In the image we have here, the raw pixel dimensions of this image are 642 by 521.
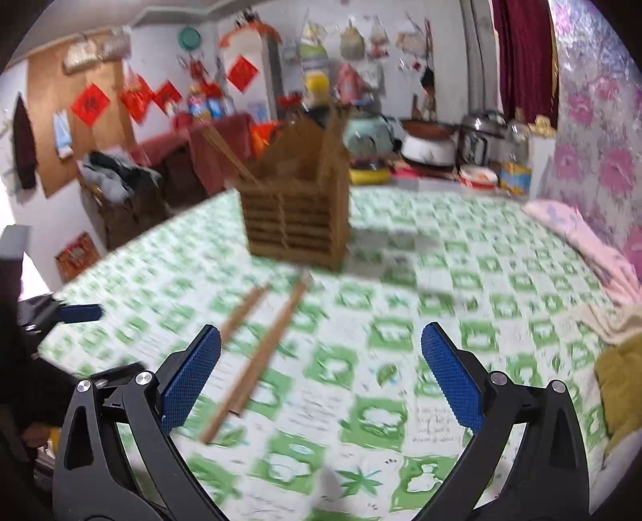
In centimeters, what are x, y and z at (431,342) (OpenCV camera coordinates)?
(4.9, 3.8, 9.7)

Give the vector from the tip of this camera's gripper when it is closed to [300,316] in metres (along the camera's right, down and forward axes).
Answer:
(-0.024, 0.028, 0.127)

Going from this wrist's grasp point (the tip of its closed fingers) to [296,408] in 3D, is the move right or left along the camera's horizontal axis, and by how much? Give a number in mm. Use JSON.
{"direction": "left", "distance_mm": 21}

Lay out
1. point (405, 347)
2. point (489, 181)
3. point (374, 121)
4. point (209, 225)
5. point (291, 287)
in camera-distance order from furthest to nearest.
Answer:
1. point (374, 121)
2. point (489, 181)
3. point (209, 225)
4. point (291, 287)
5. point (405, 347)

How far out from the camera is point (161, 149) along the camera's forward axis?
4.913 feet

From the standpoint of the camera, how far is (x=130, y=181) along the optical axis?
4.493 ft

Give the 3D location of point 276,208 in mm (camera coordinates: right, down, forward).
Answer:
(-59, -63, 319)

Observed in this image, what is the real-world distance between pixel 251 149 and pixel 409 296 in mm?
2235

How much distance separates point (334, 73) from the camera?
1.980 m

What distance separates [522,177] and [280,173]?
2.279 ft

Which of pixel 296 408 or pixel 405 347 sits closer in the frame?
pixel 296 408

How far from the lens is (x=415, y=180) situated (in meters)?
0.759

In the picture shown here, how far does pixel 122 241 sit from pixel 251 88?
193.9cm

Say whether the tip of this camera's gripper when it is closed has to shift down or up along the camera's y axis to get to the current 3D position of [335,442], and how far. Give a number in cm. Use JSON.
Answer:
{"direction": "down", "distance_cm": 9.5}

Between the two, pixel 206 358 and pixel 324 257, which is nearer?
pixel 206 358

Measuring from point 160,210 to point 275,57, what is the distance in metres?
1.996

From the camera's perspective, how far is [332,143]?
24.1 centimetres

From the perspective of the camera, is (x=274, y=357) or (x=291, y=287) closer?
(x=274, y=357)

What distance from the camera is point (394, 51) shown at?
5.501 feet

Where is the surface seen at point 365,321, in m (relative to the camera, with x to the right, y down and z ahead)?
(0.045, 0.067, 0.245)

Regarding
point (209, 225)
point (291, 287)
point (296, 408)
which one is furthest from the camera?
point (209, 225)

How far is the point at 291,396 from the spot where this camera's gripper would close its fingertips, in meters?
0.092

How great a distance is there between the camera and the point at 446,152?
799 millimetres

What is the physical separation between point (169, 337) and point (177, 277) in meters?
0.125

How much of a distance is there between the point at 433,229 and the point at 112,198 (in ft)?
6.236

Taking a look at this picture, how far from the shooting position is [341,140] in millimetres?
238

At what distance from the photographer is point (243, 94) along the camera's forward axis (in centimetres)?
212.2
